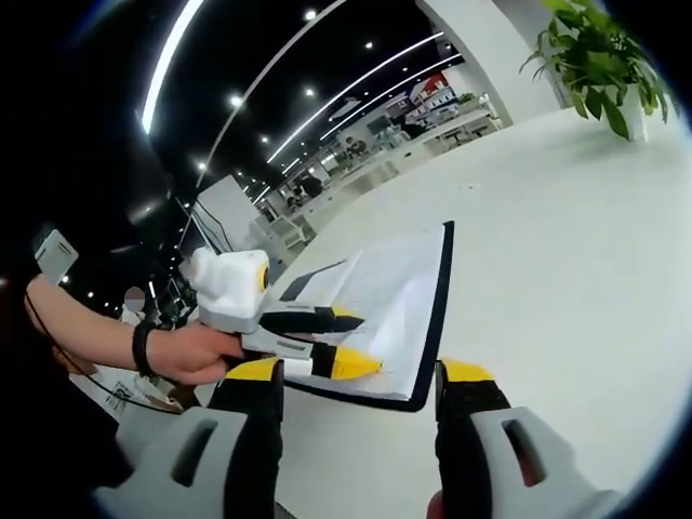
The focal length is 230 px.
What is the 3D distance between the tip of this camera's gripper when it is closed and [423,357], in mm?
97

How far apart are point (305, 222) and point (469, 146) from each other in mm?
2866

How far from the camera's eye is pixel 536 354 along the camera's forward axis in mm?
124

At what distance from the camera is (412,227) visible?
457 mm

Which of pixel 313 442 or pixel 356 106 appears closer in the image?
pixel 313 442

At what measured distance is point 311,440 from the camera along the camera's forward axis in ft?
0.593

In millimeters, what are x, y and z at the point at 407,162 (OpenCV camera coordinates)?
(557, -1087, 2222)

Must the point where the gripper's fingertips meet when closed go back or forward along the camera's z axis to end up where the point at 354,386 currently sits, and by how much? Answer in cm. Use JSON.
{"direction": "forward", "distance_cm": 7.6}

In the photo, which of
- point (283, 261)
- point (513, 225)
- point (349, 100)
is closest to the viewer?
point (513, 225)

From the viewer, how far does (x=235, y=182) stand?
4424 mm

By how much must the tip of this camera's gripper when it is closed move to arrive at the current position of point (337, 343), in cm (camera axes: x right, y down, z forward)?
(-2.5, 3.7, 15.1)

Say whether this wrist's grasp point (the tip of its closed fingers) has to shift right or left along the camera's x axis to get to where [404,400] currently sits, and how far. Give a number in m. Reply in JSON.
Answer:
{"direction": "right", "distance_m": 0.039}

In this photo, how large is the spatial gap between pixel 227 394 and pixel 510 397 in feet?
0.569

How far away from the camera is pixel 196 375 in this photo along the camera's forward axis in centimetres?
17.8

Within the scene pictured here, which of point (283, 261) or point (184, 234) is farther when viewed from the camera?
point (283, 261)

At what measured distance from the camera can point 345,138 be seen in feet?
16.236

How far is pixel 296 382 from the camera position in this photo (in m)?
0.268

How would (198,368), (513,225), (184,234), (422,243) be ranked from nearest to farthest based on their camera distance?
(198,368) < (513,225) < (422,243) < (184,234)

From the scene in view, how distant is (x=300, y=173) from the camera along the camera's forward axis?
4.948 meters

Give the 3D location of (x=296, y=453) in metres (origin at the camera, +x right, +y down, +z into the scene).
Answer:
(-0.060, 0.197, 0.172)

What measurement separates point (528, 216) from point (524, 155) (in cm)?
30.0

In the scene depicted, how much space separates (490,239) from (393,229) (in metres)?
0.269

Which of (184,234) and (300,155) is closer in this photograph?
(184,234)

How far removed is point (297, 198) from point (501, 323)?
5153 mm

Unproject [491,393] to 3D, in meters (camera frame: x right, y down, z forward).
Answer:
(0.050, 0.047, 0.063)

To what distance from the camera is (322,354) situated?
0.629 feet

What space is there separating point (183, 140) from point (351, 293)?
12.975 feet
